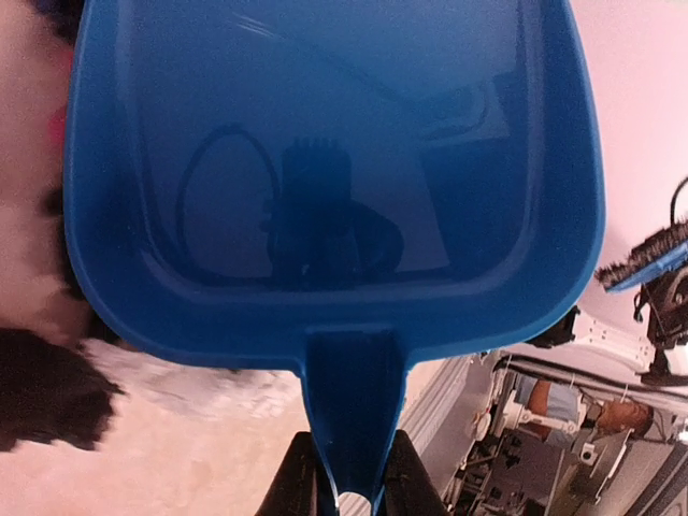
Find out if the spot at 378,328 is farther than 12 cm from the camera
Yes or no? no
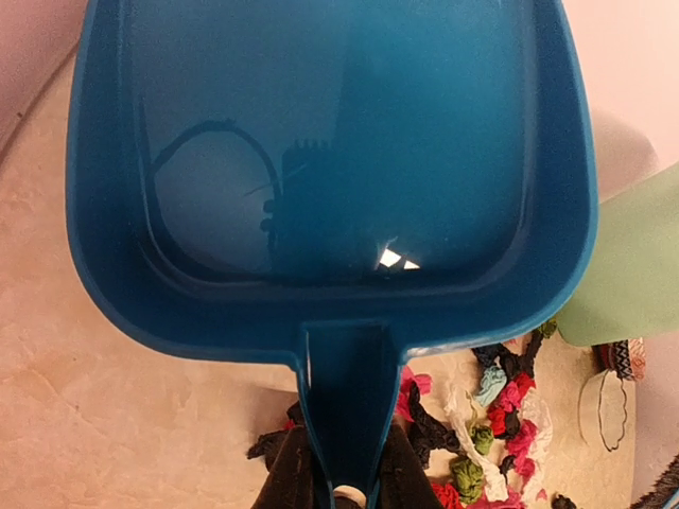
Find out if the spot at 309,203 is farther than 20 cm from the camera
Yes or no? no
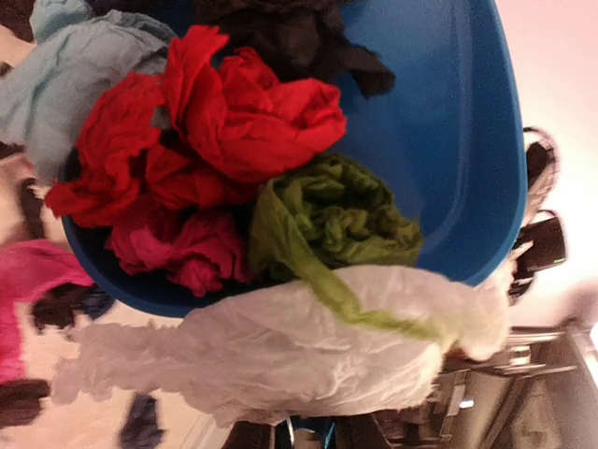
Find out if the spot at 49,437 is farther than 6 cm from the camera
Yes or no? yes
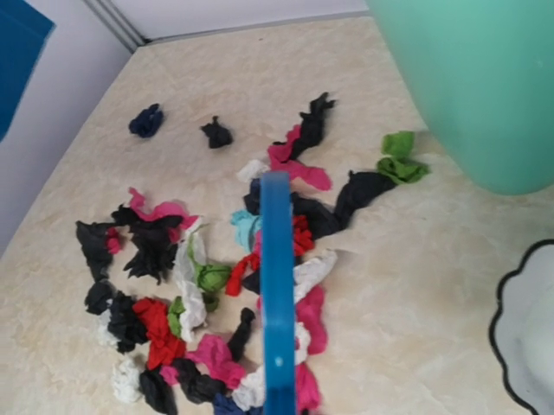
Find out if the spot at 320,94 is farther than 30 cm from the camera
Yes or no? yes
